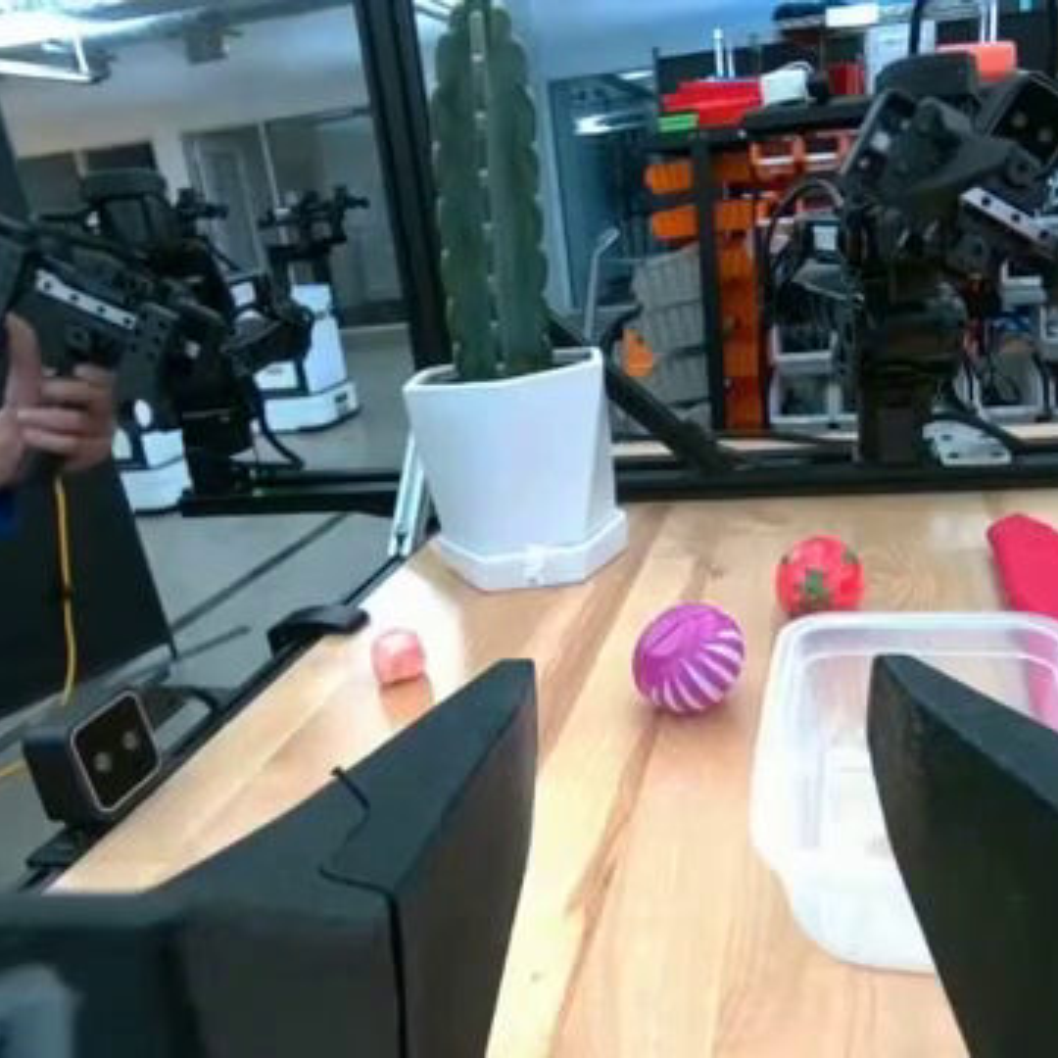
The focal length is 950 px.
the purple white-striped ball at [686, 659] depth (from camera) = 44.3 cm
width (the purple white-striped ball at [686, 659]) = 5.2 cm
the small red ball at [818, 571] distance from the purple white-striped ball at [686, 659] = 10.9 cm
